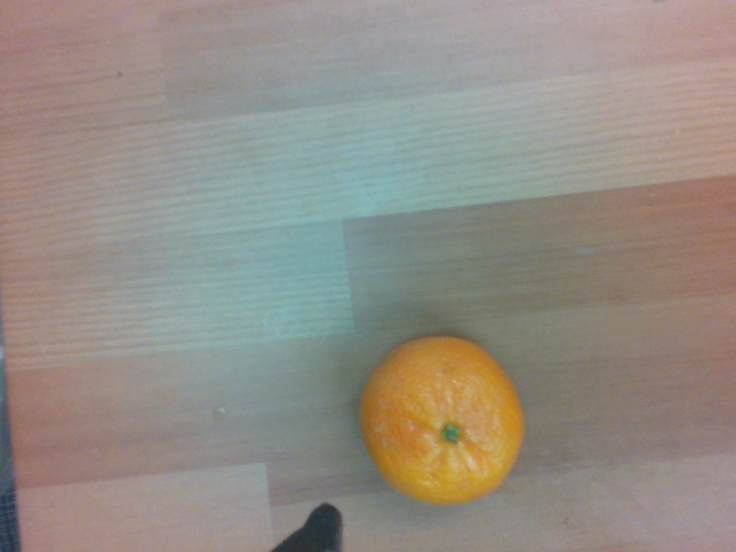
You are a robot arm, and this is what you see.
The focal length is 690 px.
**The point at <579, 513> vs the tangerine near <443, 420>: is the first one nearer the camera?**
no

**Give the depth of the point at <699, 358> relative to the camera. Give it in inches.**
11 in

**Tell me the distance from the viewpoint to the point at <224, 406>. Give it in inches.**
11 in

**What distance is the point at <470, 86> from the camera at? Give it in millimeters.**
274 mm

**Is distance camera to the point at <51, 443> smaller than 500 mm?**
yes

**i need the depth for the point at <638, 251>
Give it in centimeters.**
27 cm

